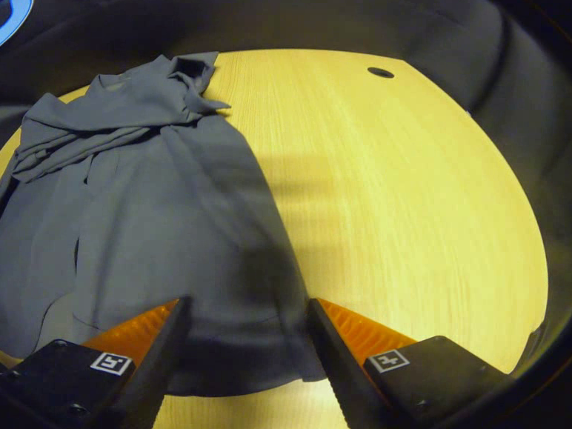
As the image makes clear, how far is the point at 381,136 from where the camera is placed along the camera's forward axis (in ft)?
0.859

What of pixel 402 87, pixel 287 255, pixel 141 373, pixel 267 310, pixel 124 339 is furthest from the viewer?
pixel 402 87

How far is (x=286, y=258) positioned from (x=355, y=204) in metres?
0.085

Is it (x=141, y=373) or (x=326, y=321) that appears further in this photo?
(x=326, y=321)

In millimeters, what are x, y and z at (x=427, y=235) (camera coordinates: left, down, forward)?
(-132, 23, 193)

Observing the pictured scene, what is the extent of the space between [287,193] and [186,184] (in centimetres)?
9.4

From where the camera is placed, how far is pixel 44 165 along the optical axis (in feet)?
0.704

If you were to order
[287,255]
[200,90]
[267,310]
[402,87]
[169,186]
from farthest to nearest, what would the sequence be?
1. [402,87]
2. [200,90]
3. [169,186]
4. [287,255]
5. [267,310]

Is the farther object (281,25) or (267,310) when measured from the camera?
(281,25)

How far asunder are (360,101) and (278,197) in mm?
229

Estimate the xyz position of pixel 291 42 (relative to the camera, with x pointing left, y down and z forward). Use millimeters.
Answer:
(-35, -443, 412)

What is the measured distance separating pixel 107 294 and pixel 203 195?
0.422 ft

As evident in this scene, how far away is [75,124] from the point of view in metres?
0.223

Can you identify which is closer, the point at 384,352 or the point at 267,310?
the point at 384,352

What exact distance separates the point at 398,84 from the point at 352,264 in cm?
40.2

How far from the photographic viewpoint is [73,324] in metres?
0.119

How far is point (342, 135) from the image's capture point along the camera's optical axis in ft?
0.856

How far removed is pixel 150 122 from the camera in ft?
0.752

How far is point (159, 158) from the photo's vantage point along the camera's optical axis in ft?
0.731

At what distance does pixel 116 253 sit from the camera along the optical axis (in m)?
0.162

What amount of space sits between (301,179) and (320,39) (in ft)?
1.495

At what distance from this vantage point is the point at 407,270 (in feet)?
0.576

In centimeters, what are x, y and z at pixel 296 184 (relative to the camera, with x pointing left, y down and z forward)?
(-1.0, -3.2, 22.0)
